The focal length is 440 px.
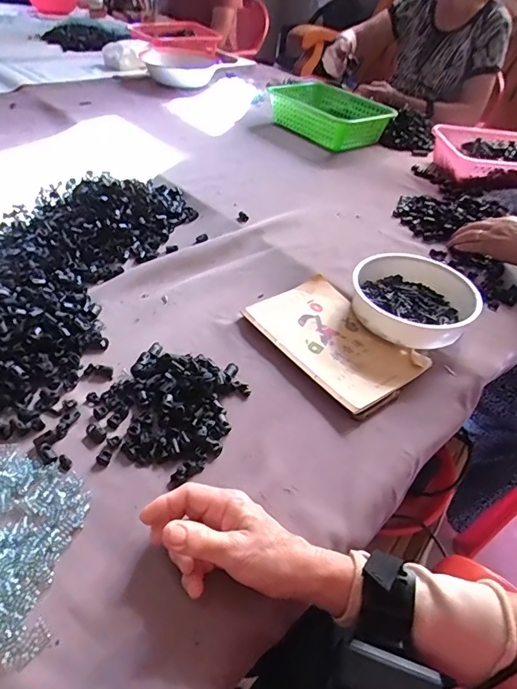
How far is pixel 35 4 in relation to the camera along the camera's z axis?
7.097ft

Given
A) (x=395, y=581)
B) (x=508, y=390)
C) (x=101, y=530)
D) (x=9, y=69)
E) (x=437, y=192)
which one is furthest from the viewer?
(x=9, y=69)

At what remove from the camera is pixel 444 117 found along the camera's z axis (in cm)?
158.2

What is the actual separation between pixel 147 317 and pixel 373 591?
0.412 m

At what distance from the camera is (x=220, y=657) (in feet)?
1.057

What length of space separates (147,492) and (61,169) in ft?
2.385

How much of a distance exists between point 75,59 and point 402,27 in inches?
41.93

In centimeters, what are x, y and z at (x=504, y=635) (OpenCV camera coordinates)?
(16.4, 19.4, 29.2)

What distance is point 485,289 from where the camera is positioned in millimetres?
673

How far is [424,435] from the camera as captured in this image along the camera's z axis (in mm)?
484

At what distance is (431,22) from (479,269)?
98.4 cm

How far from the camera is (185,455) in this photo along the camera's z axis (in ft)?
1.397

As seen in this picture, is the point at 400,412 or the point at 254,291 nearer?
the point at 400,412

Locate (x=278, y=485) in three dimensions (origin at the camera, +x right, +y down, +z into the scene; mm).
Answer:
(19, 136, 423)

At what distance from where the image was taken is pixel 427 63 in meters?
1.333

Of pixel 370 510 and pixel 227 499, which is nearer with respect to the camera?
pixel 227 499

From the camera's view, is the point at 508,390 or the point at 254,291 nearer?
the point at 254,291

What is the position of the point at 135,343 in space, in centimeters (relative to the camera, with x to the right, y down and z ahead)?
(-15.2, -0.1, 54.0)

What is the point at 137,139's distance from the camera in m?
0.963

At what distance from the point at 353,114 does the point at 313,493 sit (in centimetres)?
110.7

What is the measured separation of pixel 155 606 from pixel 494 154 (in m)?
1.167

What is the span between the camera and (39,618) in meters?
0.320

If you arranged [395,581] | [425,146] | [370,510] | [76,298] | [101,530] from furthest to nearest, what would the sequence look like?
[425,146]
[76,298]
[370,510]
[101,530]
[395,581]
